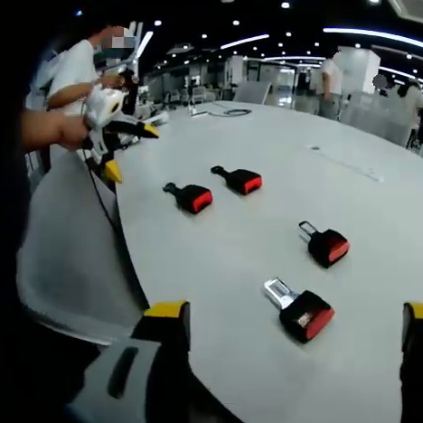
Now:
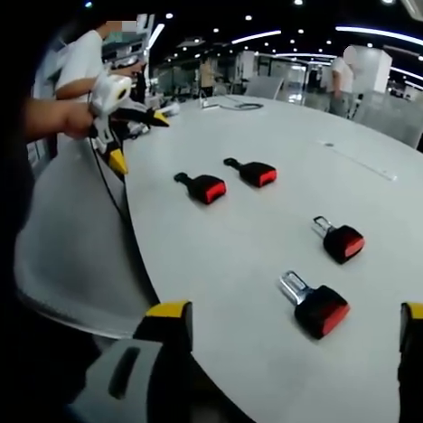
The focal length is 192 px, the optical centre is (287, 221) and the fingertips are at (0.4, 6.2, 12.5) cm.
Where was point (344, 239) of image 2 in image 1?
[329, 244]
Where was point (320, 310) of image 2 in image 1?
[304, 315]
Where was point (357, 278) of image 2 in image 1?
[343, 282]
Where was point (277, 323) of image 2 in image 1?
[263, 328]
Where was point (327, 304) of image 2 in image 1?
[311, 308]
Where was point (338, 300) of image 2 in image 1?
[321, 304]
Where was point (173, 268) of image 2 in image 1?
[165, 276]
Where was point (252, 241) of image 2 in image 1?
[238, 249]
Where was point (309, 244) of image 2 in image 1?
[295, 249]
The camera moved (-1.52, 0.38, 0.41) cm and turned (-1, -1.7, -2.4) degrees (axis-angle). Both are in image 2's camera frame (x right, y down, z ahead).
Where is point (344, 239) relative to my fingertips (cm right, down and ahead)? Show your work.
Match in image 1: (329, 244)
Lens distortion: too large to triangulate
Depth by eye ≈ 26.0 cm
Right of the camera ≈ 8.1 cm
Down from the camera ≈ 2.6 cm
Offset = (right, down, depth) − fingertips = (8.1, 2.6, 26.0) − (0.4, 6.2, 12.5) = (7.7, -3.6, 13.5) cm
Between the fingers? no
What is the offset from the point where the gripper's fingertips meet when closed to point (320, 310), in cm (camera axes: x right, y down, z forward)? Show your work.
Match in image 1: (304, 315)
Lens distortion: too large to triangulate
Depth by eye ≈ 18.5 cm
Right of the camera ≈ 3.5 cm
Down from the camera ≈ 9.5 cm
Offset = (right, down, depth) − fingertips = (3.5, 9.5, 18.5) − (0.4, 6.2, 12.5) = (3.1, 3.3, 6.0) cm
Between the fingers? no
